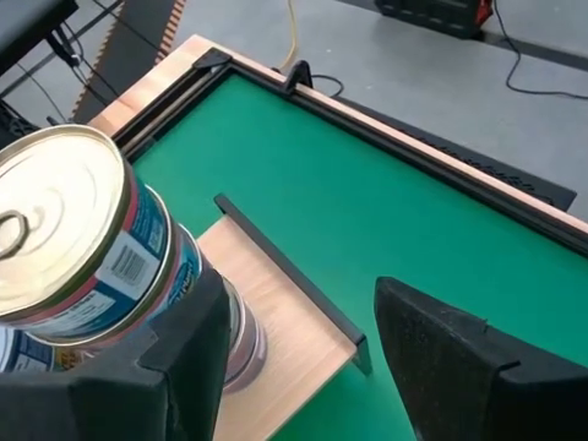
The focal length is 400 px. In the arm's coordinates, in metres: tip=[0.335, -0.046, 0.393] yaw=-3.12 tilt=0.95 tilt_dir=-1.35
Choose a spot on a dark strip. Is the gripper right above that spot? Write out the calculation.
Dark strip: pixel (301, 281)
Going straight down, the gripper lands at: (376, 429)
Gap right in the image ≈ -0.041 m
Gap up in the image ≈ 0.101 m
Image right, in the arm's axes = (cos(yaw), sin(yaw)) = (cos(-3.12), sin(-3.12)) = (-1.000, -0.022)
Image up, in the arm's axes = (-sin(yaw), cos(yaw)) = (0.022, -1.000)
Move = gap right · image right + gap up · image up = -0.041 · (-1.000, -0.022) + 0.101 · (0.022, -1.000) = (0.043, -0.100) m
Target = tip + move = (0.335, -0.046) + (0.043, -0.100) = (0.378, -0.146) m
Distance to move = √(0.043² + (-0.100)²) = 0.109 m
Lined up (within 0.02 m)? 0.109 ≥ 0.02, so no
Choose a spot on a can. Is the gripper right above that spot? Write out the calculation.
Can: pixel (48, 246)
Going straight down, the gripper lands at: (376, 429)
Gap right in the image ≈ -0.096 m
Gap up in the image ≈ 0.029 m
Image right, in the arm's axes = (cos(yaw), sin(yaw)) = (cos(-3.12), sin(-3.12)) = (-1.000, -0.022)
Image up, in the arm's axes = (-sin(yaw), cos(yaw)) = (0.022, -1.000)
Move = gap right · image right + gap up · image up = -0.096 · (-1.000, -0.022) + 0.029 · (0.022, -1.000) = (0.097, -0.027) m
Target = tip + move = (0.335, -0.046) + (0.097, -0.027) = (0.432, -0.073) m
Distance to move = √(0.097² + (-0.027)²) = 0.101 m
Lined up (within 0.02 m)? 0.101 ≥ 0.02, so no
